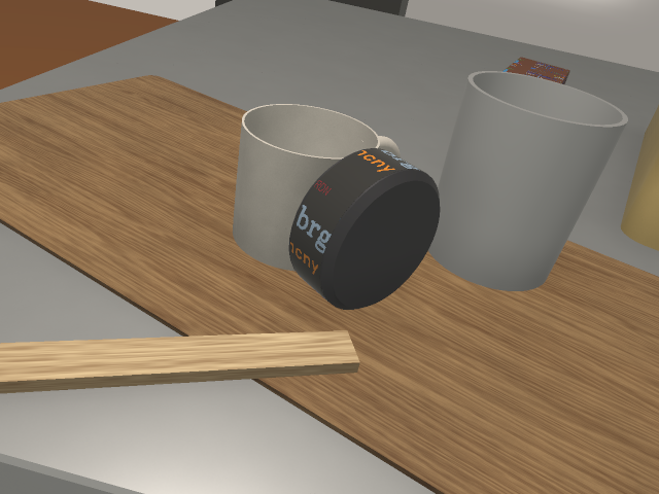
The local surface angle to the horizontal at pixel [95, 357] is 0 deg.
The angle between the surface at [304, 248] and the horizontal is 90 deg.
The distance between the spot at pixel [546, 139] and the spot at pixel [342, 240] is 5.0 inches.
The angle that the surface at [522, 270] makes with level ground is 88 deg.
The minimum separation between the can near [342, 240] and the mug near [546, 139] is 1.2 inches.
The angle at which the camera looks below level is 32 deg.
